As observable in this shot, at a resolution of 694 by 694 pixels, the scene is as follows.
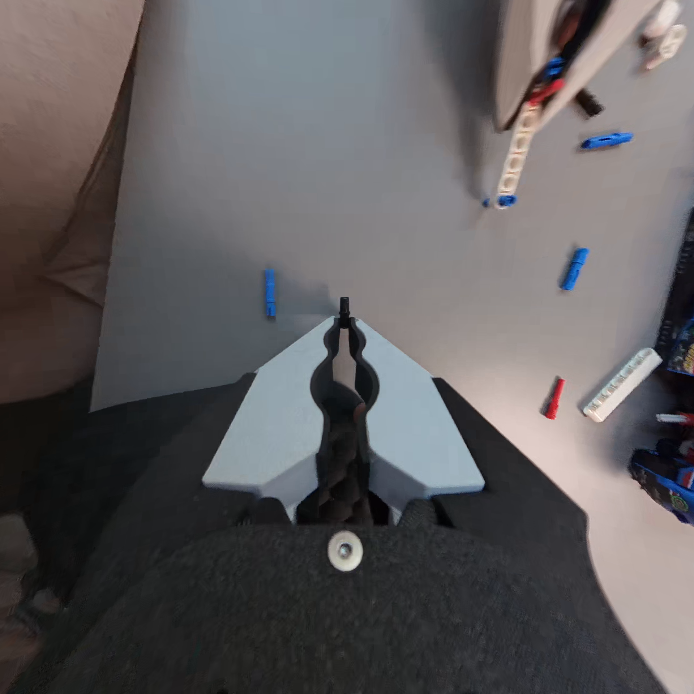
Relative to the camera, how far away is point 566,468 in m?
0.192

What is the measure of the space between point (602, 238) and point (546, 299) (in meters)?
0.046

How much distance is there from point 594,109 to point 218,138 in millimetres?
192

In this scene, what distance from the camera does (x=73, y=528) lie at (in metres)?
0.142

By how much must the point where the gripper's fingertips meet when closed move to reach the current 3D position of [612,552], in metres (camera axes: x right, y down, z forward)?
(0.189, 0.161, 0.054)

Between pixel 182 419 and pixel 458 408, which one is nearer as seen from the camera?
pixel 458 408

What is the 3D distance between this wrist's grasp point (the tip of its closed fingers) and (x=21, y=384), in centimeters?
18.0

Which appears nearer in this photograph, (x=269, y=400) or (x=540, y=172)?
(x=269, y=400)

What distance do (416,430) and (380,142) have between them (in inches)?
5.70

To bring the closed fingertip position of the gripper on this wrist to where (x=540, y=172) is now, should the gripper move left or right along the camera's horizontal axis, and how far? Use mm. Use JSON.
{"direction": "right", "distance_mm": 105}

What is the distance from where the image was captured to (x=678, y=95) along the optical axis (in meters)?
0.158

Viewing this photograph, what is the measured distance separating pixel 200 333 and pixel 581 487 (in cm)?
25.9

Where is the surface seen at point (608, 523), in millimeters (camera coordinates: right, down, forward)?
(182, 123, 203)

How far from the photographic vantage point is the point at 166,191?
0.142m

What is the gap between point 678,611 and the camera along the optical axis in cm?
22.2

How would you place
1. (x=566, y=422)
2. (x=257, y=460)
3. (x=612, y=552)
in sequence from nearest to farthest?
1. (x=257, y=460)
2. (x=566, y=422)
3. (x=612, y=552)

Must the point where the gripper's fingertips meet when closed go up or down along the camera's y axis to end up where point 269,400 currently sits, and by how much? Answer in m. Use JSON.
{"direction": "down", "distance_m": 0.030}

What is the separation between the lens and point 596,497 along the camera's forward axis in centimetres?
19.8

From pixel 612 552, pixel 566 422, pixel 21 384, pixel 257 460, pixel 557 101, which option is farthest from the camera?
pixel 612 552

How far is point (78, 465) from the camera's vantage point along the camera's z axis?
0.139 meters

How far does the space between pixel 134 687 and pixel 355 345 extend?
4.16 inches

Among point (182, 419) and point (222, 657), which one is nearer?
point (222, 657)

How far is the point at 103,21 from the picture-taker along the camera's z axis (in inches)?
4.22

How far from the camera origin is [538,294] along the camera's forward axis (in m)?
0.170

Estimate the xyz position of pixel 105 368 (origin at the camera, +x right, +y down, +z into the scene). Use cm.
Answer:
(-12.6, 1.1, 15.2)

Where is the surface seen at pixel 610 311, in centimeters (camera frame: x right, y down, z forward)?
(16.0, -2.2, 17.7)

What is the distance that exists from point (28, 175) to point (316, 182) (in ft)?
0.358
